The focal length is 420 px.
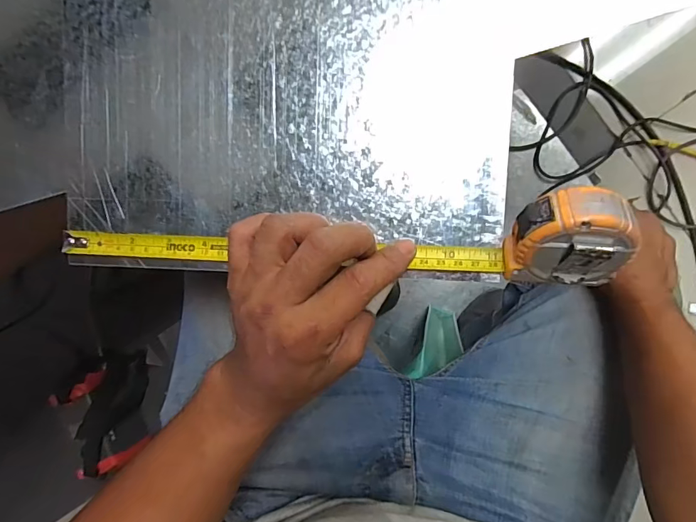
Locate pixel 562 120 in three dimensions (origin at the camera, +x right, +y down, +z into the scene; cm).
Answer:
(44.4, -29.1, 86.7)

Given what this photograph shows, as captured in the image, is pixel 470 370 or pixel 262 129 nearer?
pixel 262 129

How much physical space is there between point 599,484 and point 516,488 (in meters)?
0.074

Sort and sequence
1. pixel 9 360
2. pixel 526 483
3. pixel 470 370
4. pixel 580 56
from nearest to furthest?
pixel 526 483 → pixel 470 370 → pixel 580 56 → pixel 9 360

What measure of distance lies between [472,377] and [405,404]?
8.0 cm

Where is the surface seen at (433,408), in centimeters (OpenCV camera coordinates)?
(8.6, 14.7, 41.8)

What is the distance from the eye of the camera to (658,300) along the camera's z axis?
0.357 metres

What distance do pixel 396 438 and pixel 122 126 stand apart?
0.349 metres

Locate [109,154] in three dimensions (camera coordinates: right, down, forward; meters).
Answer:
(-0.158, -0.071, 0.278)

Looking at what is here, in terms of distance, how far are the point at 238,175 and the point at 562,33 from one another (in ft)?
0.670

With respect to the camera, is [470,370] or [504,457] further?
[470,370]

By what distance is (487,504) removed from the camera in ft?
1.202

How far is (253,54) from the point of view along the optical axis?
0.850 ft

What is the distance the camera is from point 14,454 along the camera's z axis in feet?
4.543

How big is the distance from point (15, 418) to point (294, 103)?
5.412ft

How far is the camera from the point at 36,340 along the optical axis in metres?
1.338

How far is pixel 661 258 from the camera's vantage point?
0.397 meters

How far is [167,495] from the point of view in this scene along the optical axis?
0.268m

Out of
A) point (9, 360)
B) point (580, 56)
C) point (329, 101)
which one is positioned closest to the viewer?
point (329, 101)

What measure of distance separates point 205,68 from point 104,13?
7.9 centimetres

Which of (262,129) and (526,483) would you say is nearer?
(262,129)

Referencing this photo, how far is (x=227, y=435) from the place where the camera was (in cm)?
26.7

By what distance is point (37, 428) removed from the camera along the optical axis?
1413 millimetres
